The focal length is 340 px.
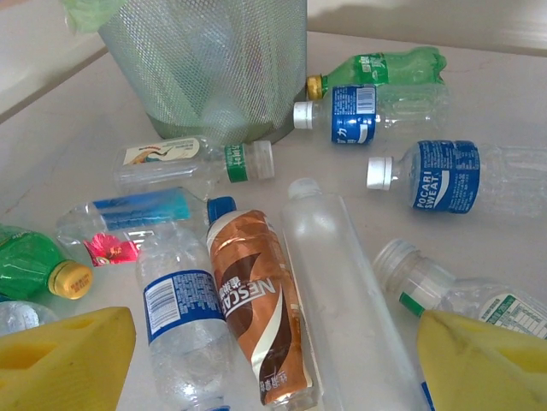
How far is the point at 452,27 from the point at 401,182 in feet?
1.16

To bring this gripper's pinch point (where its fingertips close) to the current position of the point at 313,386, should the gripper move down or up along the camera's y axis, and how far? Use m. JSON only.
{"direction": "down", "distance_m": 0.082}

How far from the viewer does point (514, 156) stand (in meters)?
0.27

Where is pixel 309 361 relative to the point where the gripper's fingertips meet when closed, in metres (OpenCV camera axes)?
(0.024, 0.069, 0.126)

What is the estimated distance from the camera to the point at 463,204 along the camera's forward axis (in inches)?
11.05

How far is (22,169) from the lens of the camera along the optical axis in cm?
45.8

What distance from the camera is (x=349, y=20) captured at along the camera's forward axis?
1.882 ft

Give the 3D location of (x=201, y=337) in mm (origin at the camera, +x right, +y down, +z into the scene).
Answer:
(-47, 88, 224)

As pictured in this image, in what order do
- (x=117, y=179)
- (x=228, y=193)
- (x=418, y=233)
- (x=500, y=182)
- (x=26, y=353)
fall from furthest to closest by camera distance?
(x=228, y=193) > (x=117, y=179) > (x=418, y=233) > (x=500, y=182) > (x=26, y=353)

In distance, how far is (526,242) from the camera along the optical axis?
0.937 ft

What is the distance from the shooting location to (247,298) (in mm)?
231

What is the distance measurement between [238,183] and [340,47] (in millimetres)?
320

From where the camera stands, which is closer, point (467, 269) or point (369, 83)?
point (467, 269)

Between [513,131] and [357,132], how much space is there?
0.18m

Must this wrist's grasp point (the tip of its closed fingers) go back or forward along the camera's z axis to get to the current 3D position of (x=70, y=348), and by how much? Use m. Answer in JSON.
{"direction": "back", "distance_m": 0.026}

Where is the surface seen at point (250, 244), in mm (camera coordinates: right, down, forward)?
(-16, 29, 252)

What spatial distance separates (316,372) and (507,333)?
158 millimetres

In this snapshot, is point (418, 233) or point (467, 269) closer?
point (467, 269)

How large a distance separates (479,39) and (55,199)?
0.63m

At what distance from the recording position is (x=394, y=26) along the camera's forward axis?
544mm

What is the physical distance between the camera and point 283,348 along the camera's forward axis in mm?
221

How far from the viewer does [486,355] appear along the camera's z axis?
66 mm

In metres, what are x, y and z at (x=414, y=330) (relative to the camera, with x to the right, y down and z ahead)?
(0.105, 0.092, 0.246)

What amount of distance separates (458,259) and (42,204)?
0.46m

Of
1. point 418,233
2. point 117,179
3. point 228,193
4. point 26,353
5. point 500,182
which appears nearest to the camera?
point 26,353

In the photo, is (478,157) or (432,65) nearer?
(478,157)

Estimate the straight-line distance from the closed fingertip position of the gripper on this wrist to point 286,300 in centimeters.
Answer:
14.6
